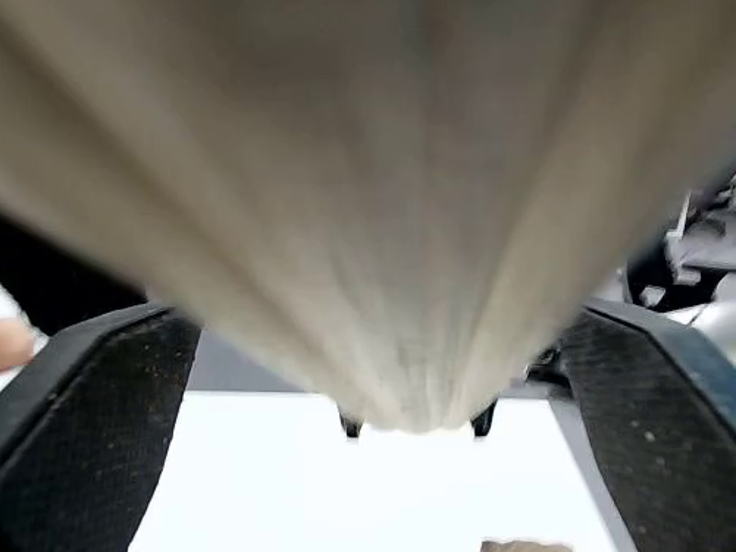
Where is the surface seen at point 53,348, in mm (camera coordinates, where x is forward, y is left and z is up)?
(72, 51, -12)

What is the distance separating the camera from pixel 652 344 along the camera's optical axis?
6.4 centimetres

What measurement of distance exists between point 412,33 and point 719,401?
64 millimetres

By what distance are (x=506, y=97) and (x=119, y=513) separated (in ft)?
0.278

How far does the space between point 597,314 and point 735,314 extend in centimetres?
35.1

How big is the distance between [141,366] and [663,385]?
78 millimetres

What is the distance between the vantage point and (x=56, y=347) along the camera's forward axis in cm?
7.1

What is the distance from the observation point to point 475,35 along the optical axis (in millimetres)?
66

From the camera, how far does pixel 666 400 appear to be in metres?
0.064

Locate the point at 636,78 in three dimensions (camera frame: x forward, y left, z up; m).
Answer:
(0.073, -0.044, 0.032)

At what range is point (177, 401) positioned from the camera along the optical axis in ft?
0.274

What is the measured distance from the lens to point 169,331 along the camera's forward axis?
7.6 centimetres

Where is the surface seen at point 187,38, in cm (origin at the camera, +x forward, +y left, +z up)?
(7.3, 3.0, 3.9)

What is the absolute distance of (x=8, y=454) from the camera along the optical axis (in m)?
0.049

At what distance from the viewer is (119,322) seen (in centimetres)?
7.3

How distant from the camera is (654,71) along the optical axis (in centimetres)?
7.4
